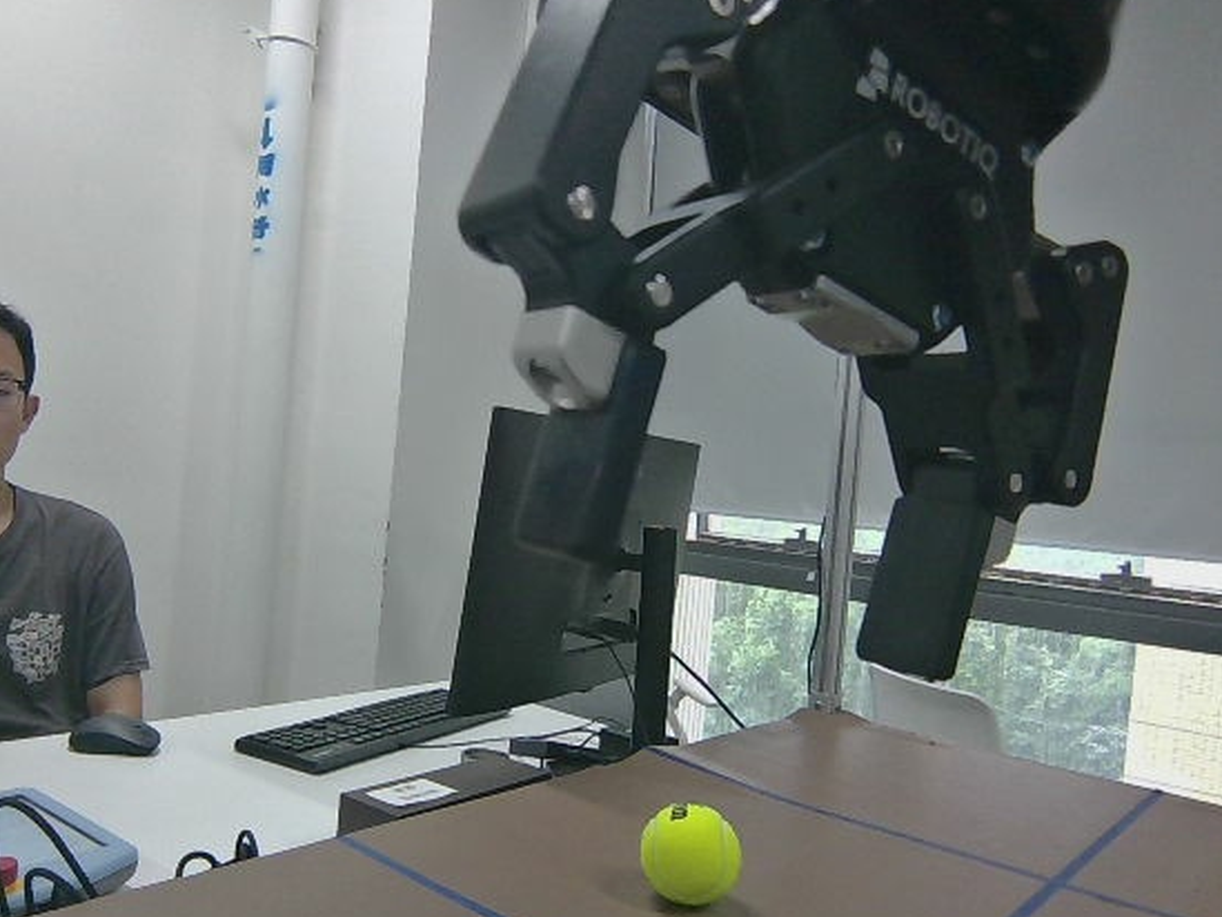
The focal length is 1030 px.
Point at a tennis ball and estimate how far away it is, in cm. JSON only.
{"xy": [688, 840], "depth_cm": 69.3}
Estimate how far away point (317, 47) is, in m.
2.540
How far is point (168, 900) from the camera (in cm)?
64.5
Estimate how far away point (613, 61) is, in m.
0.168
